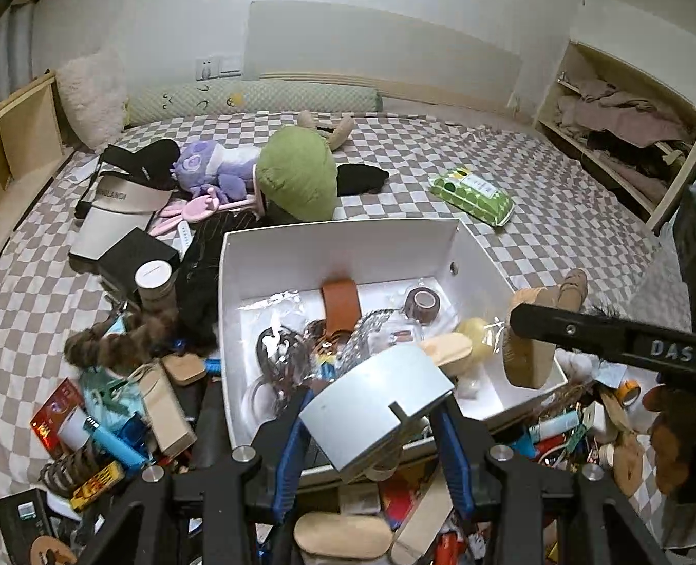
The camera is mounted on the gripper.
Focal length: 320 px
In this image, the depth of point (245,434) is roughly 8.9 inches.
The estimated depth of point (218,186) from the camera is 21.2 inches.
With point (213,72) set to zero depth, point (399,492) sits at -22.6 inches.
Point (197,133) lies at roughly 28.8 inches from the camera.
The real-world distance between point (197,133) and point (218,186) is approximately 13.7 inches.
